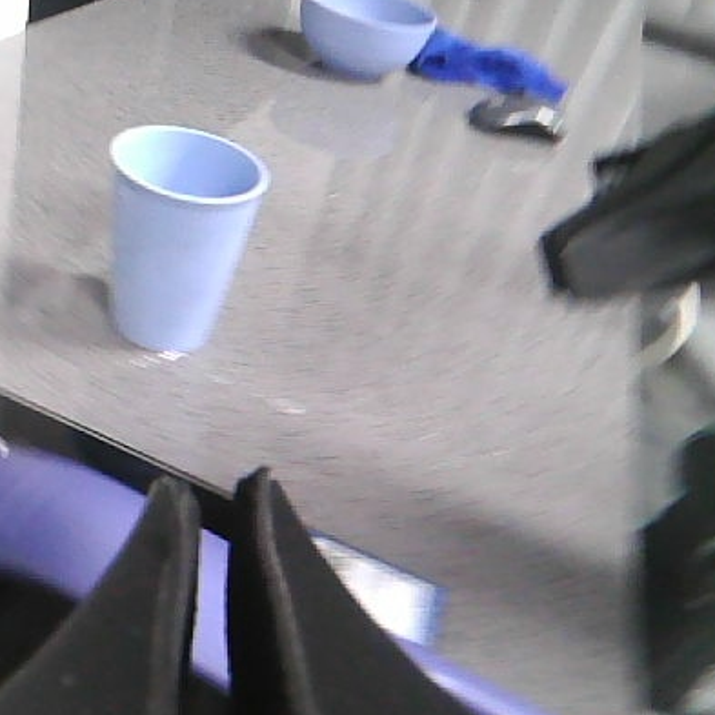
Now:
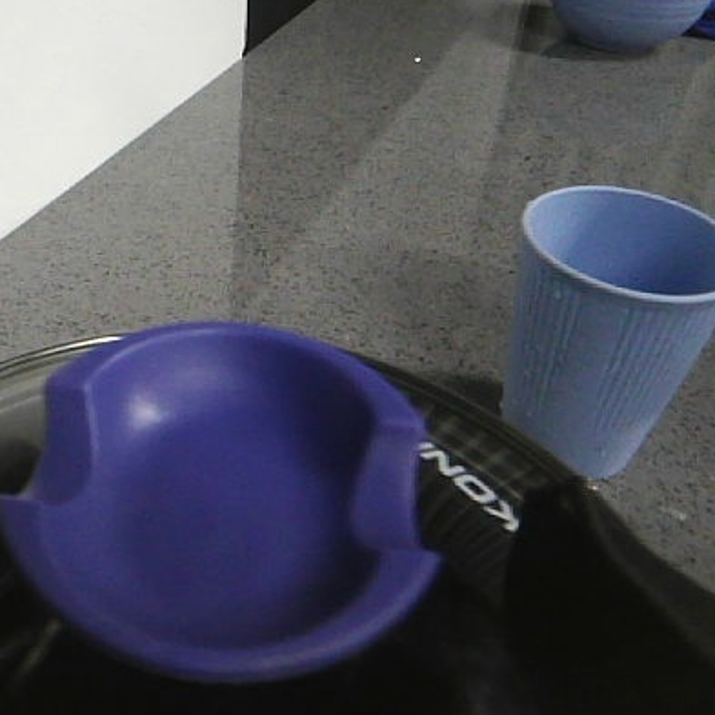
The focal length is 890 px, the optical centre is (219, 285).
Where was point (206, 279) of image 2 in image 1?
out of view
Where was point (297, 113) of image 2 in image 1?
[52, 79]
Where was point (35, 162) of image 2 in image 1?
out of view
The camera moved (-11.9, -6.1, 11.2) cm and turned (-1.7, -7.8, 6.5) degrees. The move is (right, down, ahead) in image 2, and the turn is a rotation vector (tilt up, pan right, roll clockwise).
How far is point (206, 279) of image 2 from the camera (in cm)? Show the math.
In image 1: out of view, so can't triangulate
Depth by eye ≈ 49.8 cm
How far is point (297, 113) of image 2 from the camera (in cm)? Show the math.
In image 1: (52, 79)
Lens distortion: small
Corrected for the turn = (52, 79) rotated by (1.7, 7.8, -6.5) degrees = (151, 68)
Shift in x = 151 - 297 = -146 px
Pixels from centre = 151 - 219 = -68 px
Depth = (focal length × move right - pixels from centre × move ahead) / shift = (890 × (-11.9) - (-68) × 11.2) / (-146) = (-10591 - (-761.6)) / (-146) = -9829.4 / (-146) = 67.3 cm
